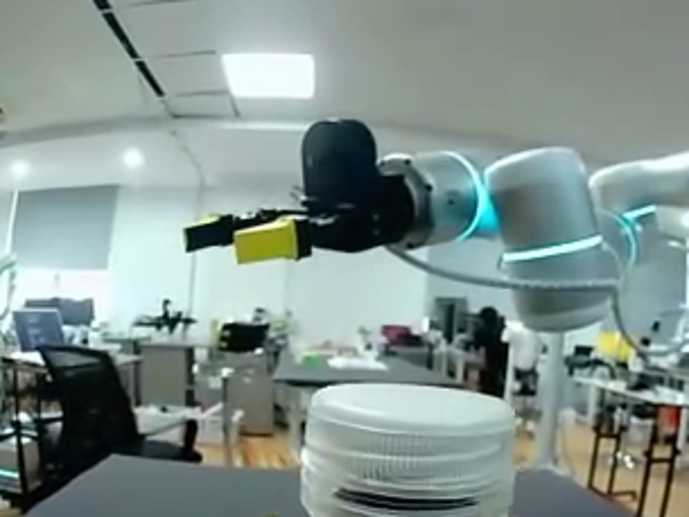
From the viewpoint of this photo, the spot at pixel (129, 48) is 241.2cm away.
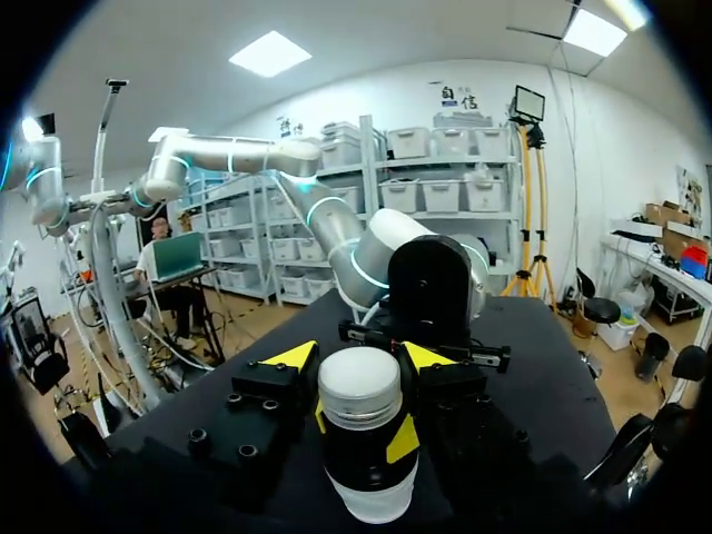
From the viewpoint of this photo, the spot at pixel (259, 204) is 232.0cm away.
